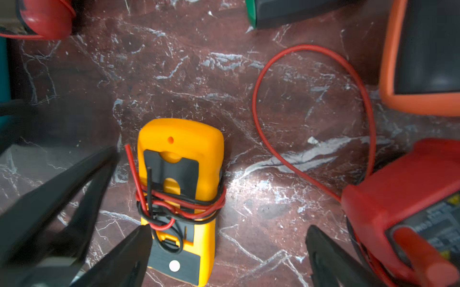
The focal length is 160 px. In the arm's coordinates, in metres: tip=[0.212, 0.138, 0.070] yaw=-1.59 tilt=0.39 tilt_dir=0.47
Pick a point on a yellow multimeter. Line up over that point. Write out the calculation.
Yellow multimeter: pixel (179, 146)
Spot straight below the gripper: (239, 189)
Error right in the picture ≈ -0.038 m
Error up in the picture ≈ 0.045 m
Picture right, in the arm's axes = (cos(yaw), sin(yaw)) = (cos(-1.59), sin(-1.59)) = (-0.019, -1.000)
Picture up, in the arm's axes = (-sin(yaw), cos(yaw)) = (1.000, -0.019)
Move = error right × picture right + error up × picture up = -0.038 × (-0.019, -1.000) + 0.045 × (1.000, -0.019) = (0.046, 0.037) m
Target = tip + move = (0.212, 0.138) + (0.046, 0.037) = (0.258, 0.175) m
Distance to move = √(0.046² + 0.037²) = 0.059 m
Already lined up (within 0.02 m)? 0.059 ≥ 0.02, so no
